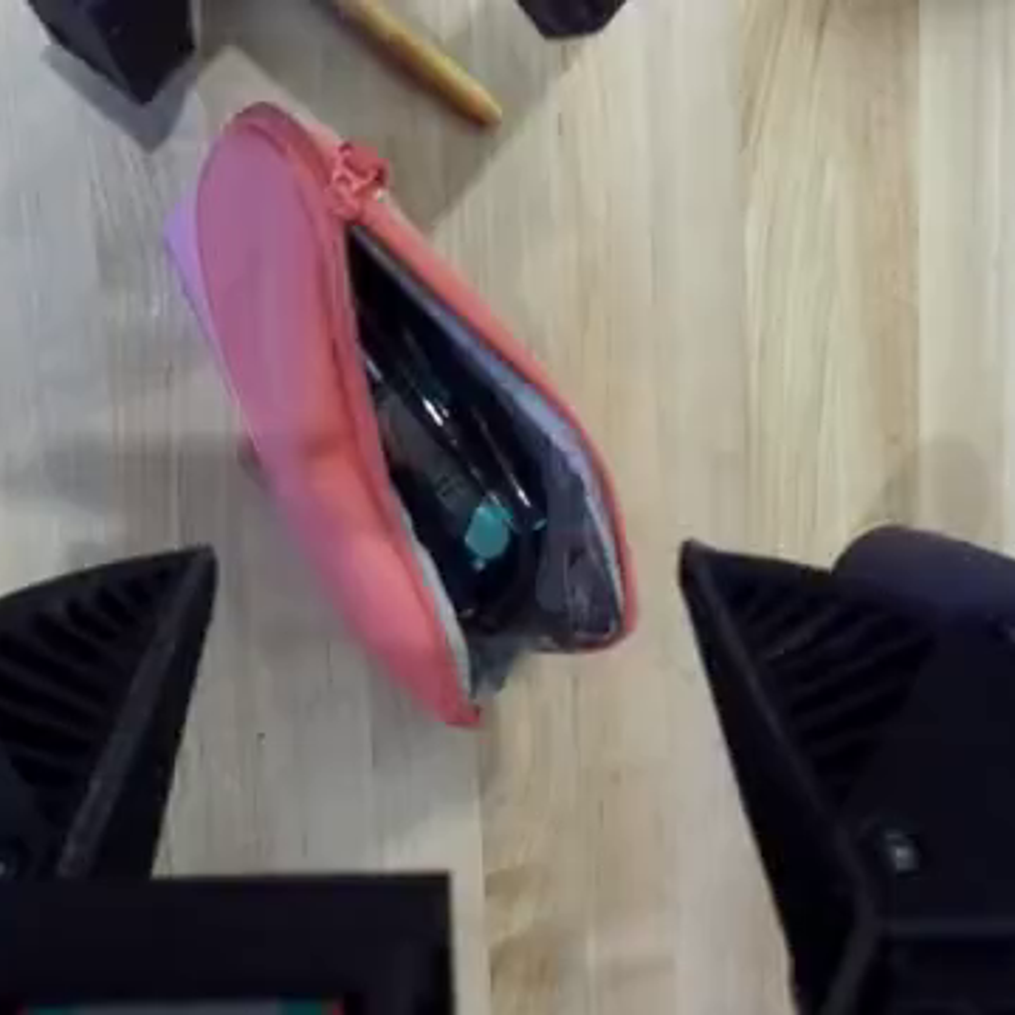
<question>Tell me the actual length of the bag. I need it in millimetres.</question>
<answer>About 220 millimetres, I think.</answer>
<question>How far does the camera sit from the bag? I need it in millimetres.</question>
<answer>The camera is 400 millimetres from the bag.</answer>
